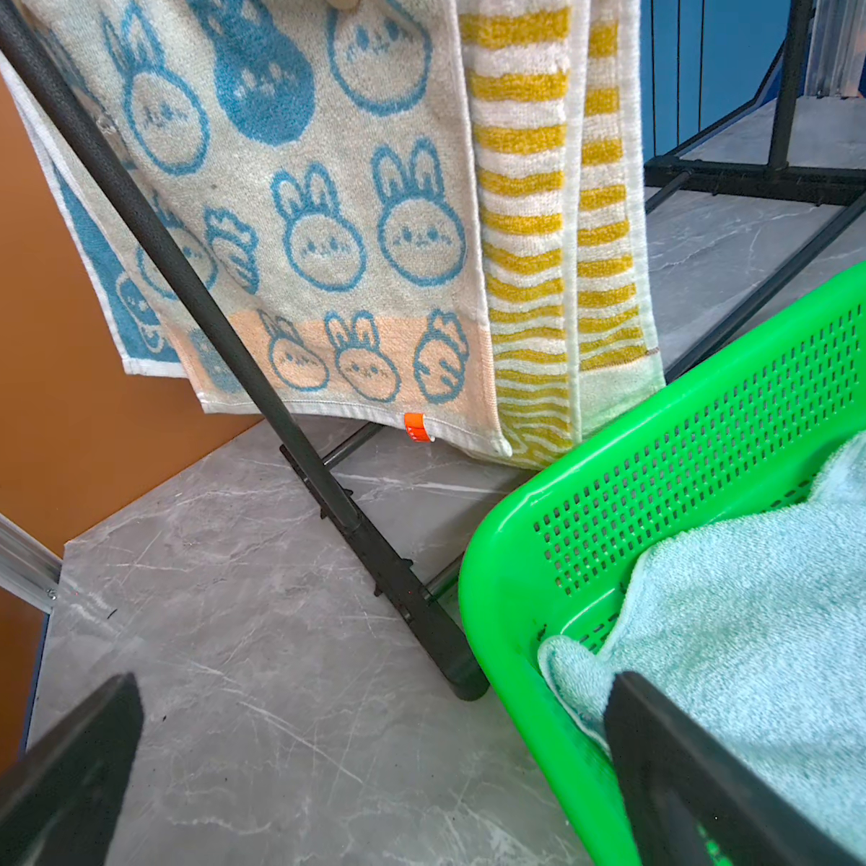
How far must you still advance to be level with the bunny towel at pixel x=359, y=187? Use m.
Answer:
approx. 0.214 meters
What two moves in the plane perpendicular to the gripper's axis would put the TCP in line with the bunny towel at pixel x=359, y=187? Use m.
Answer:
left 0.009 meters and up 0.077 meters
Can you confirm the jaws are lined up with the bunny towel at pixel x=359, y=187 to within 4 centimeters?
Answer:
no
